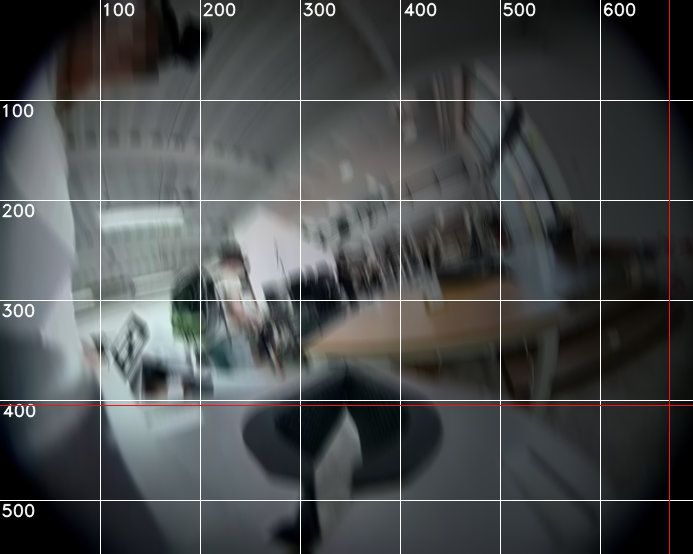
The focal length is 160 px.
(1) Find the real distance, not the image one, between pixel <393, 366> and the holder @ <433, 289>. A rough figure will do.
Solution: My estimate is 871 millimetres.
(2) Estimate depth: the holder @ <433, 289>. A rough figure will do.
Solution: Roughly 706 millimetres from the viewpoint.
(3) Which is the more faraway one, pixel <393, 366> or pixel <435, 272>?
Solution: Pixel <393, 366> lies farther out.
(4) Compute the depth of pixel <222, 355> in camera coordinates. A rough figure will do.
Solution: I'd estimate 988 millimetres.
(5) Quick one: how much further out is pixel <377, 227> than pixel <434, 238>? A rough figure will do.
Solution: Around 4136 millimetres deeper.
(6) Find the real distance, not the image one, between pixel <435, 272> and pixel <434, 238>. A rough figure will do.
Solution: Around 1241 millimetres, point to point.
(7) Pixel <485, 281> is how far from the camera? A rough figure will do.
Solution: The depth is 704 millimetres.
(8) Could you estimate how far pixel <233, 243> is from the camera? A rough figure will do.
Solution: The camera is 2772 millimetres from pixel <233, 243>.
